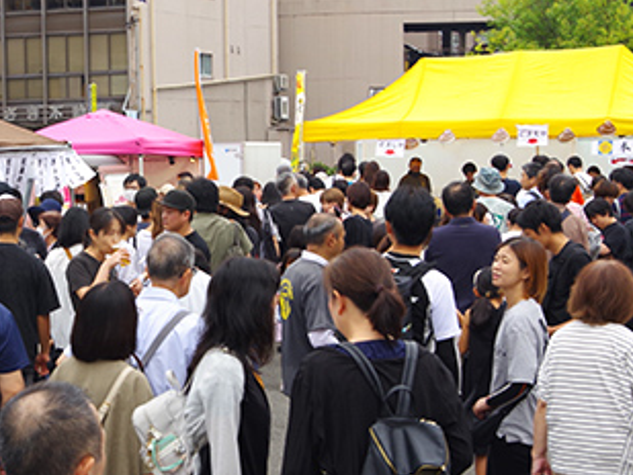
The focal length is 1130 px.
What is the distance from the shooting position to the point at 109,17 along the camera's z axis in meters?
39.4

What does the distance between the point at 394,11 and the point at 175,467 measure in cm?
4978

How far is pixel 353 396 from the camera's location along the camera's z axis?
338 cm

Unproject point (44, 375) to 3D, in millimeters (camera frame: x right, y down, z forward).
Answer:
(-1816, 924, 7409)

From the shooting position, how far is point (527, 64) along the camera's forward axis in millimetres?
20745

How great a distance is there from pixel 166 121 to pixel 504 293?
34687 millimetres

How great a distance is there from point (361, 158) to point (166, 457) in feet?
59.4

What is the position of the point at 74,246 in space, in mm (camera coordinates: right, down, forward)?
(-1705, 64, 7870)

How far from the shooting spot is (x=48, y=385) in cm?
245

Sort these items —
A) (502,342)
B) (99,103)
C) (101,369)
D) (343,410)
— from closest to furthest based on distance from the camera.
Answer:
(343,410) < (101,369) < (502,342) < (99,103)

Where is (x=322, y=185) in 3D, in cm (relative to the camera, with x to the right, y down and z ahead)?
(8, -68, 1491)

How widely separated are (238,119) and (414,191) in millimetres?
39243

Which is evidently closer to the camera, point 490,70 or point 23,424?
point 23,424

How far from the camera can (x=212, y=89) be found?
42.8 meters

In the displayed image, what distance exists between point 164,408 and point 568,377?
1.83 m

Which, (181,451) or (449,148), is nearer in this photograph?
(181,451)

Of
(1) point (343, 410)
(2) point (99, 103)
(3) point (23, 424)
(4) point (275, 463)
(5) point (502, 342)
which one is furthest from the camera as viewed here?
(2) point (99, 103)

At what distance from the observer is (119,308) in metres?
4.11

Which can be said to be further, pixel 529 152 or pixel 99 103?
pixel 99 103

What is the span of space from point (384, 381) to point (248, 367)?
640 millimetres

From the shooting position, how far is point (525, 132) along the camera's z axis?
18895mm

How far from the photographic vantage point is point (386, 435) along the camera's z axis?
333 cm

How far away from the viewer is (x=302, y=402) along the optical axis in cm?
344
